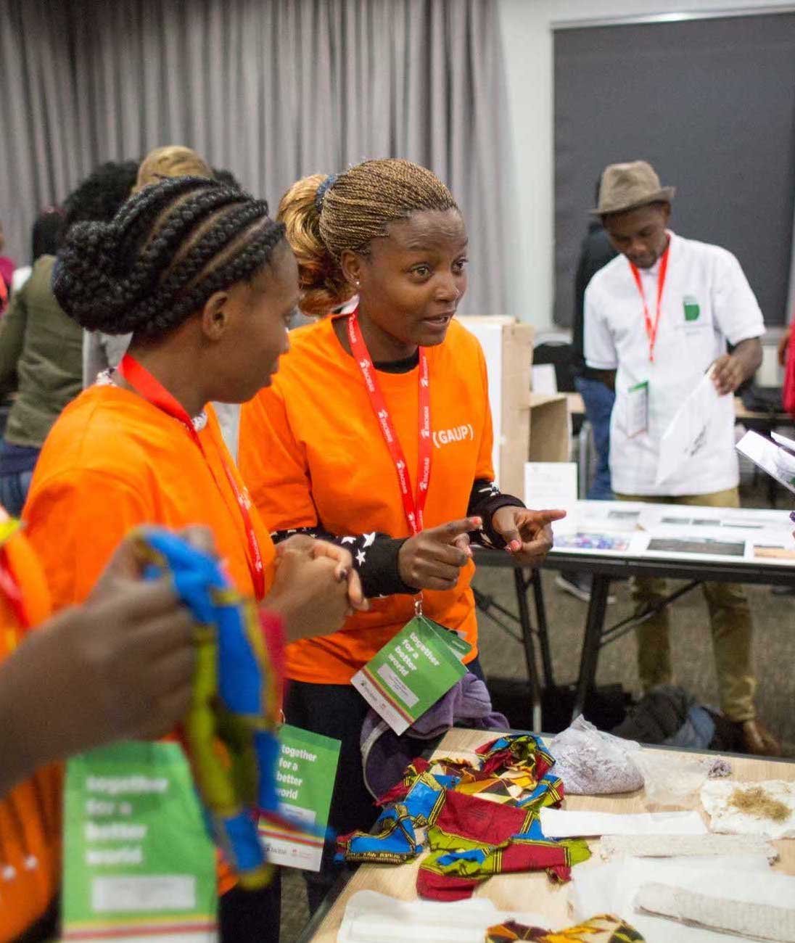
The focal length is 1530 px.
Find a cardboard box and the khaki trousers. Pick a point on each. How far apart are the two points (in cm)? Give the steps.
Cardboard box: pixel (508, 392), depth ≈ 392.8 cm
Khaki trousers: pixel (719, 623), depth ≈ 390.4 cm
Difference across the image ≈ 80.0 cm
Depth difference = 392.8 − 390.4 = 2.4 cm
Distance = √(difference across the image² + depth difference²) = √(80.0² + 2.4²) = 80.0 cm
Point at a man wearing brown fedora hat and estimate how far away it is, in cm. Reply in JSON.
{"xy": [656, 377], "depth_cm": 397.4}
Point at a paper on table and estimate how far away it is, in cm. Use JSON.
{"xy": [619, 824], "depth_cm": 244.5}
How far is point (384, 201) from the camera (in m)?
2.566
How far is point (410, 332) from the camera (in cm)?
260.0
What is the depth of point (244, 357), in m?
2.148
